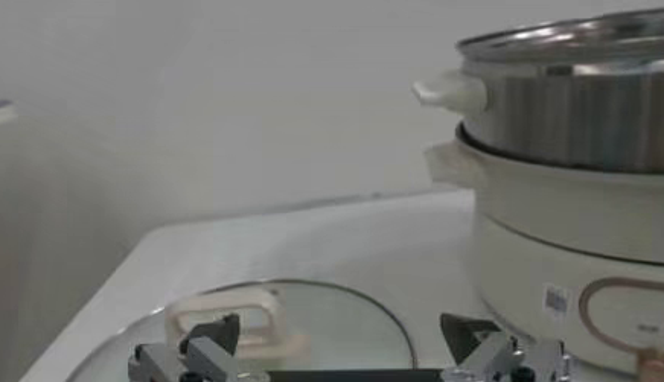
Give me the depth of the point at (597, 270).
31.4 centimeters
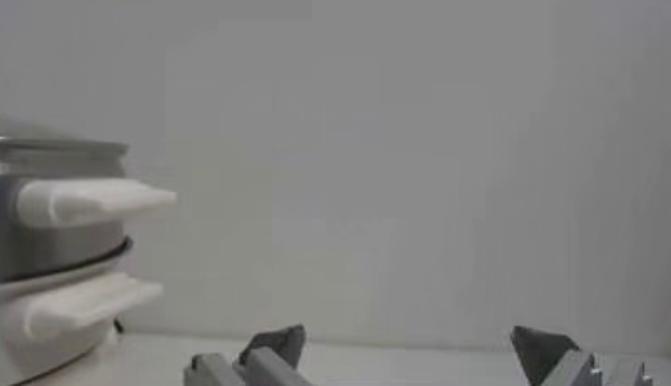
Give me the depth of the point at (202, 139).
64.0 centimeters
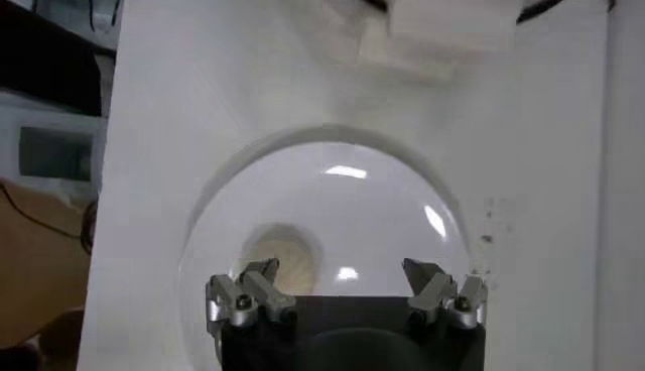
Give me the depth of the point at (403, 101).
38.6 centimeters
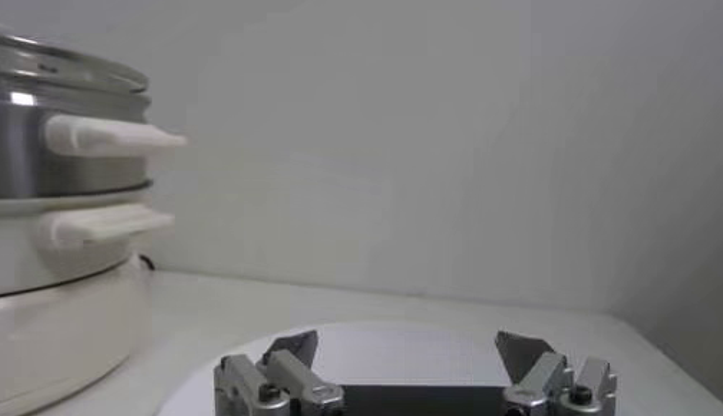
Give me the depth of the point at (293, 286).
63.6 centimeters
